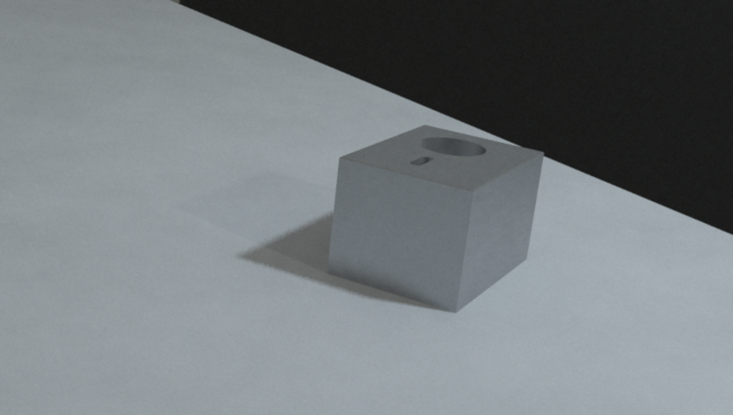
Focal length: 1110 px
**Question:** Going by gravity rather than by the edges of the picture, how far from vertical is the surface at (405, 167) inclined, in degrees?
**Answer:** 89

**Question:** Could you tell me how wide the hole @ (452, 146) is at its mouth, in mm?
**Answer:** 25

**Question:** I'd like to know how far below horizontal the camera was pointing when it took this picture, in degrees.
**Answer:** 18

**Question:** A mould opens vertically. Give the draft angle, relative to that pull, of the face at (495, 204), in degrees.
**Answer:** 0

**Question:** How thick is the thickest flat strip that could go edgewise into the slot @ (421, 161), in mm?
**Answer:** 4

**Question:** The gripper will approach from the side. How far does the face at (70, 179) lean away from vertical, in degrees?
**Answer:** 90

